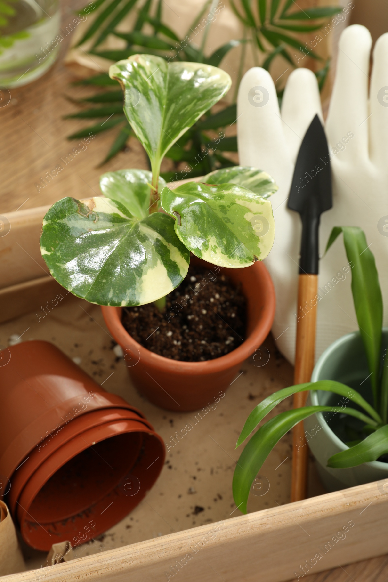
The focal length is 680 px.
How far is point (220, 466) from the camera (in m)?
0.40
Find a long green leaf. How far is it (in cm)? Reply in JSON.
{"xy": [364, 296], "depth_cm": 36.3}
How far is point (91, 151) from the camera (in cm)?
54.4
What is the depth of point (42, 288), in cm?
42.9
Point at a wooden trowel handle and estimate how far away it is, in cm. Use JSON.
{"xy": [303, 376], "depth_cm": 38.9}
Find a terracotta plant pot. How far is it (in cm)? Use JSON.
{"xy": [203, 374], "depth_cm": 35.1}
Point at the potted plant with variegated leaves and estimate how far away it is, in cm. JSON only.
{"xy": [163, 244], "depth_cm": 30.9}
